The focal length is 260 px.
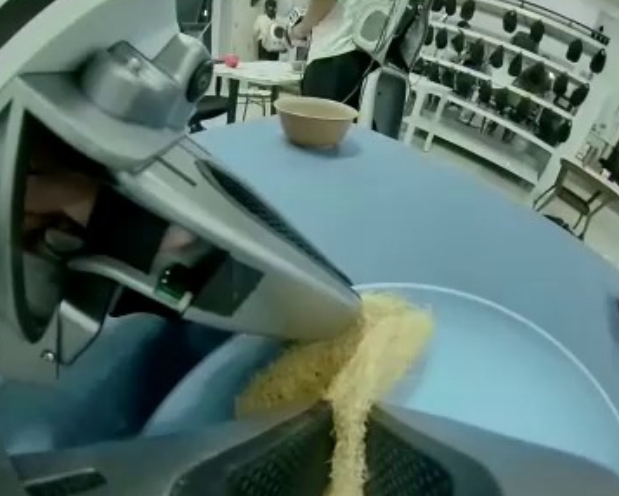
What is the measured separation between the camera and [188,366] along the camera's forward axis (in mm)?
129

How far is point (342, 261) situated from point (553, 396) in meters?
0.166

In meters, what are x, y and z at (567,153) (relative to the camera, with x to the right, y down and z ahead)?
(2.662, -1.089, 1.932)

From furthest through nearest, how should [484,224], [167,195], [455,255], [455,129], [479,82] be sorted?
[455,129]
[479,82]
[484,224]
[455,255]
[167,195]

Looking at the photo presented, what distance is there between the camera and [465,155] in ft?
9.017

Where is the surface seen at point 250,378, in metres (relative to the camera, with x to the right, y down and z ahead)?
(-0.031, 0.064, 0.121)

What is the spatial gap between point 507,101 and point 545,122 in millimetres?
480

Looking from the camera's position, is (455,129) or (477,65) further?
(455,129)

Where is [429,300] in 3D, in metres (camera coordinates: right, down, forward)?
(0.066, 0.029, 0.133)

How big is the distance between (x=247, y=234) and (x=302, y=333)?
4.7 cm

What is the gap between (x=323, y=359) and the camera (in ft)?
0.386

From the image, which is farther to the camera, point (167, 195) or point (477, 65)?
point (477, 65)

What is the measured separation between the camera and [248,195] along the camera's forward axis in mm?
98

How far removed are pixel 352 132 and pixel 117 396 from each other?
1.487 ft

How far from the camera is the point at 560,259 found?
23.2cm

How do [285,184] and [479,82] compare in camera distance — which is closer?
[285,184]

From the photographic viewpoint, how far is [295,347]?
12.3 cm

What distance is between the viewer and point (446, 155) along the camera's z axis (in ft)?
8.714

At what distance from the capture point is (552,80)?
1773 millimetres

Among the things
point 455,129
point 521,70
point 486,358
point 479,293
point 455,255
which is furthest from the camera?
point 455,129

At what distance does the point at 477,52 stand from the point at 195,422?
11.805 feet

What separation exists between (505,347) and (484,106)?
343.9cm

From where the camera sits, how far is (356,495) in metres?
0.081
